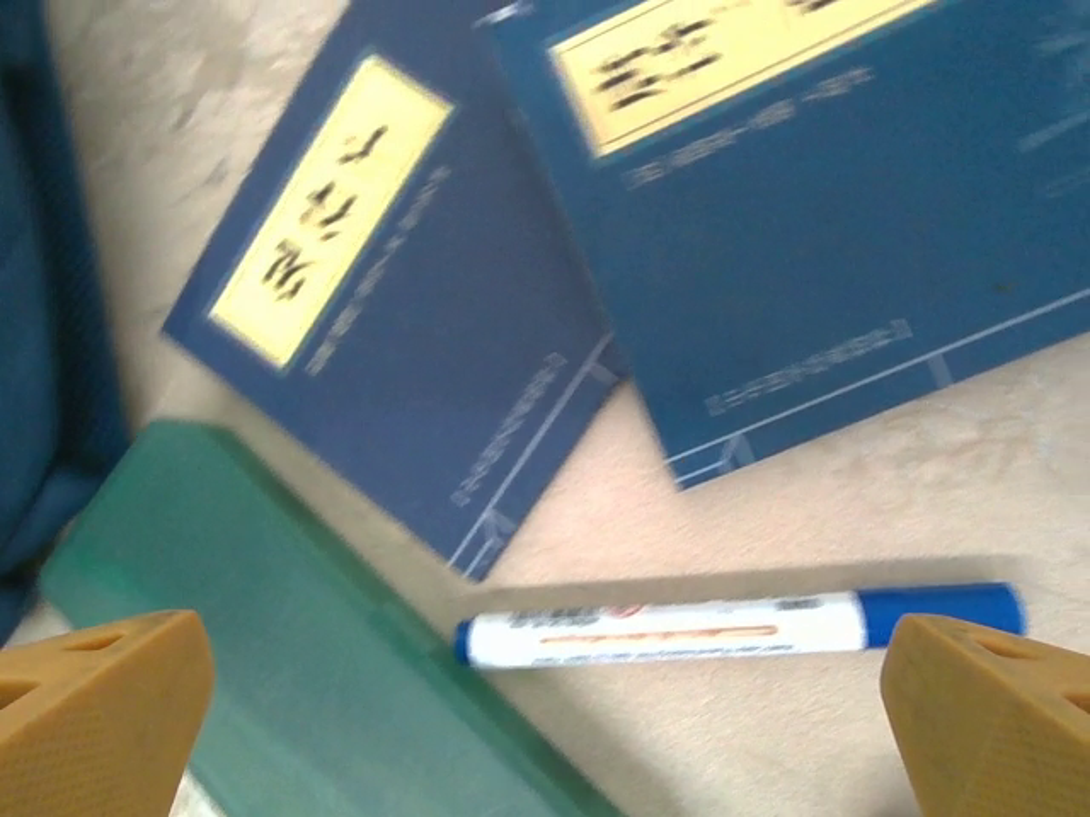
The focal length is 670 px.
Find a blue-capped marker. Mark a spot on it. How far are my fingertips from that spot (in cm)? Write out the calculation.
Where the fingertips would meet: at (545, 646), depth ≈ 9.4 cm
Blue-capped marker: at (733, 628), depth ≈ 16.3 cm
Forward = object depth - fingertip depth = 16.3 - 9.4 = 6.9 cm
Right of the fingertips ≈ 4.6 cm
Down from the fingertips ≈ 2.1 cm
Total distance = sqrt(forward^2 + right^2 + down^2) = sqrt(6.9^2 + 4.6^2 + 2.1^2) = 8.6 cm
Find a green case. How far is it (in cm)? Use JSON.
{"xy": [292, 683], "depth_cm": 17.9}
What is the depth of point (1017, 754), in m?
0.07
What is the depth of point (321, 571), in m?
0.18
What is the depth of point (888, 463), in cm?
16.8
